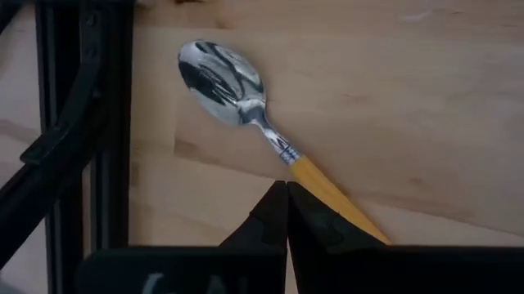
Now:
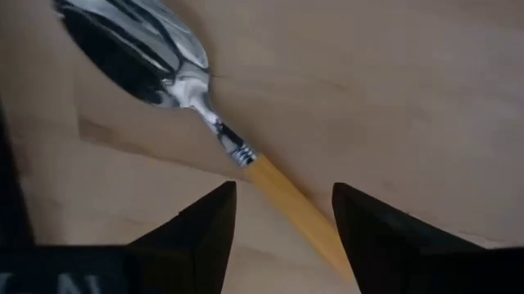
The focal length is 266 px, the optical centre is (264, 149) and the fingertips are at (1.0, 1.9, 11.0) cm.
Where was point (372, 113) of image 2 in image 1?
[392, 118]
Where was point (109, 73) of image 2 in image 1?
[202, 102]
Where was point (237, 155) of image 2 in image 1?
[285, 155]
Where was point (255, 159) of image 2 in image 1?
[298, 159]
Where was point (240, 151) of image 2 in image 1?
[287, 152]
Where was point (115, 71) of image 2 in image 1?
[205, 101]
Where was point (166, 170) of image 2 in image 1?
[231, 176]
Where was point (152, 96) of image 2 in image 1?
[226, 118]
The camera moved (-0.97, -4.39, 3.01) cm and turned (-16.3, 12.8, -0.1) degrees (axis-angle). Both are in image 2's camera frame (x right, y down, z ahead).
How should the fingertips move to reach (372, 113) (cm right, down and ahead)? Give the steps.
Match in image 1: (392, 118)
Lens distortion: small
With the camera's turn undone = (392, 118) rotated by (16.3, -12.8, 0.1) degrees = (331, 42)
Disparity in y = 42 - 113 = -71 px
Pixels from centre = 42 - 149 = -107 px
Depth = (focal length * move down - pixels from centre * move ahead) / disparity = (266 * (-4.39) - (-107) * 3.01) / (-71) = (-1167.74 - (-322.07)) / (-71) = -845.67 / (-71) = 11.9 cm
Right of the camera = (x - centre x) * depth / focal length = (372 - 264) * 11.9 / 266 = 4.8 cm
Down from the camera = (y - centre y) * depth / focal length = (113 - 149) * 11.9 / 266 = -1.6 cm
Offset = (right, down, depth) - fingertips = (4.8, -1.6, 11.9) - (1.0, 1.9, 11.0) = (3.8, -3.5, 0.9) cm
Would closing now pinch that exact spot? no
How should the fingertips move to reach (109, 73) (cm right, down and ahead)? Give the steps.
Match in image 1: (202, 102)
Lens distortion: small
With the camera's turn undone = (202, 102) rotated by (16.3, -12.8, 0.1) degrees = (124, 8)
Disparity in y = 8 - 73 = -65 px
Pixels from centre = 8 - 149 = -141 px
Depth = (focal length * move down - pixels from centre * move ahead) / disparity = (266 * (-4.39) - (-141) * 3.01) / (-65) = (-1167.74 - (-424.41)) / (-65) = -743.33 / (-65) = 11.4 cm
Right of the camera = (x - centre x) * depth / focal length = (109 - 264) * 11.4 / 266 = -6.6 cm
Down from the camera = (y - centre y) * depth / focal length = (73 - 149) * 11.4 / 266 = -3.3 cm
Offset = (right, down, depth) - fingertips = (-6.6, -3.3, 11.4) - (1.0, 1.9, 11.0) = (-7.6, -5.2, 0.4) cm
Would closing now pinch that exact spot? no
